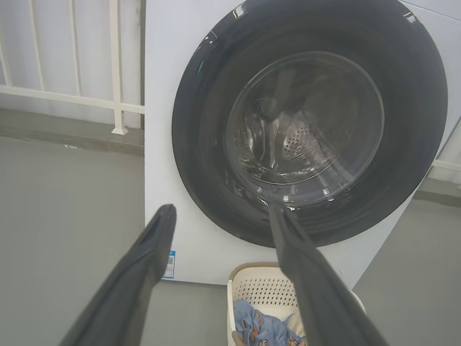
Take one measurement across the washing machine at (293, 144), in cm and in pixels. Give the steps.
True span ≈ 52.7 cm
Edges: (145, 144), (442, 144)
Span in the image = 442 − 145 = 297 px
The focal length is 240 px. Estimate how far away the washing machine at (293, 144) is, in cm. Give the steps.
Distance from the camera = focal length × true span / span in the image = 240 × 52.7 / 297 = 42.6 cm
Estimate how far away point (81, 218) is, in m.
0.764
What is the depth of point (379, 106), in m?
0.414
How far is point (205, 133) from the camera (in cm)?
41.4
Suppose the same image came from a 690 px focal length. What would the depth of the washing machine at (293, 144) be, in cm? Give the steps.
Distance from the camera = focal length × true span / span in the image = 690 × 52.7 / 297 = 122.4 cm
